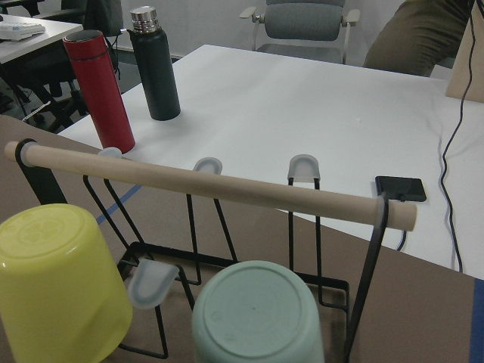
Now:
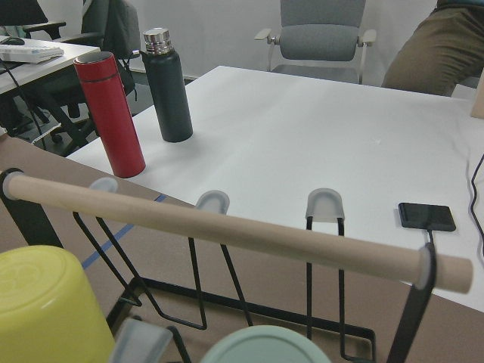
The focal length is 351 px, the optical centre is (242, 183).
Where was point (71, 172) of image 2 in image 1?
[64, 149]
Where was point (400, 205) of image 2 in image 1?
[377, 178]
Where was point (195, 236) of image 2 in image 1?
[193, 193]
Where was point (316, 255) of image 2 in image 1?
[295, 204]
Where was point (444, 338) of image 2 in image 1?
[408, 288]
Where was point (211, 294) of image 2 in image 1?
[205, 255]
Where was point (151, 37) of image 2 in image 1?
[138, 15]
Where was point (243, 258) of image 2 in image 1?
[232, 224]
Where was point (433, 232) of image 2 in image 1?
[406, 202]
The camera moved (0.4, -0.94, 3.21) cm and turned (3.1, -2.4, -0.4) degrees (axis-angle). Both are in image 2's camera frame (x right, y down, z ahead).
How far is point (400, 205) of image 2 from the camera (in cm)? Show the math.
Match in image 1: (377, 178)
Lens distortion: small
Corrected for the turn = (377, 178) rotated by (-3.1, 2.4, 0.4) degrees = (394, 198)
Shift in y = 198 − 205 = -7 px, too small to triangulate
Depth ≈ 55.4 cm
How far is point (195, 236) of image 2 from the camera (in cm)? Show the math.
Match in image 1: (193, 193)
Lens distortion: small
Corrected for the turn = (193, 193) rotated by (-3.1, 2.4, 0.4) degrees = (208, 212)
Shift in y = 212 − 236 = -24 px
Pixels from centre = 212 − 183 = 29 px
Depth = (focal length × move down − pixels from centre × move ahead) ÷ shift = (351 × (-0.94) − 29 × 3.21) ÷ (-24) = (-329.94 − 93.09) ÷ (-24) = -423.03 ÷ (-24) = 17.6 cm
